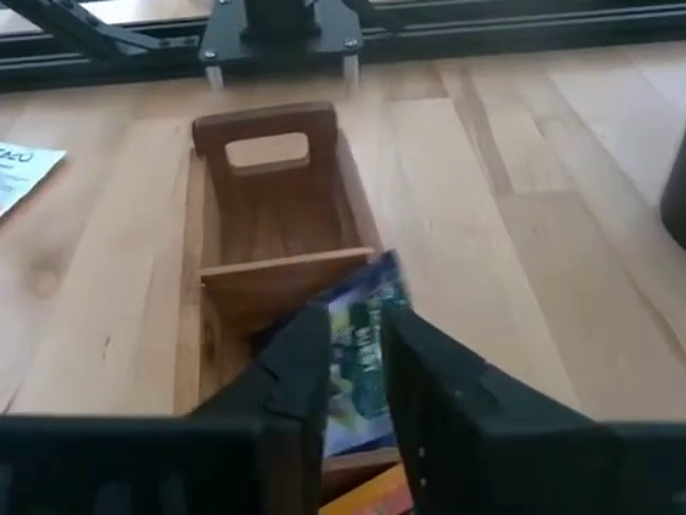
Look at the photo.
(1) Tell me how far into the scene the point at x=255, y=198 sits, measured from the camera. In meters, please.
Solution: 0.243 meters, roughly.
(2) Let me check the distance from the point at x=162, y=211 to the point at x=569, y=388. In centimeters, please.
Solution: About 22.9 centimeters apart.
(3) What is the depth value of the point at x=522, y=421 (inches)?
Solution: Approximately 2.4 inches.
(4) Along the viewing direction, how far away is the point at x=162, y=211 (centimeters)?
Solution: Its depth is about 26.9 centimeters.
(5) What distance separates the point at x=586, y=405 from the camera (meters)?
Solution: It's roughly 0.192 meters from the lens.
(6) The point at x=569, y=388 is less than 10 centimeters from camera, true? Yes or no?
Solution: no
